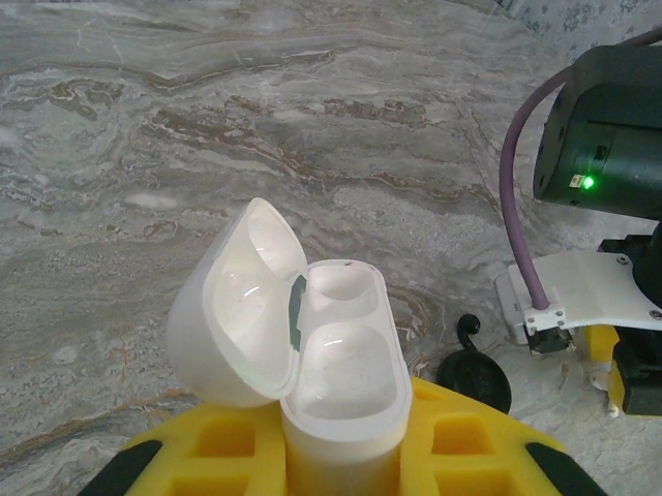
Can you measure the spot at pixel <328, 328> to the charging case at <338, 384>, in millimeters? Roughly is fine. Around 11 mm
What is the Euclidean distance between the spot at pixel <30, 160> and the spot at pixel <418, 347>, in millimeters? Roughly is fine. Around 293 mm
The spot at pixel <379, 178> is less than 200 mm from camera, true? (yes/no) No
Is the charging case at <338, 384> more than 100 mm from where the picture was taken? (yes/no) No
